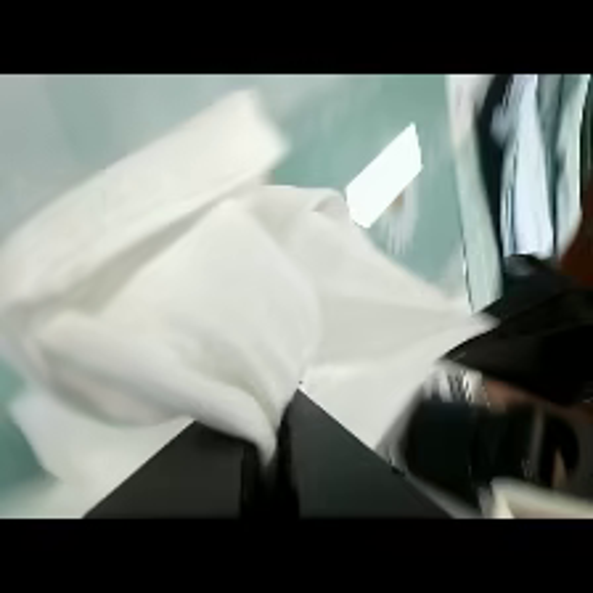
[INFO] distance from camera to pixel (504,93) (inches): 37
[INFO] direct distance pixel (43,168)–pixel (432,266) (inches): 21
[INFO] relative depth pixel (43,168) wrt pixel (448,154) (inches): -18
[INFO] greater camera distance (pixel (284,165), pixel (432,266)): pixel (432,266)
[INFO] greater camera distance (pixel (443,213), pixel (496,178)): pixel (496,178)
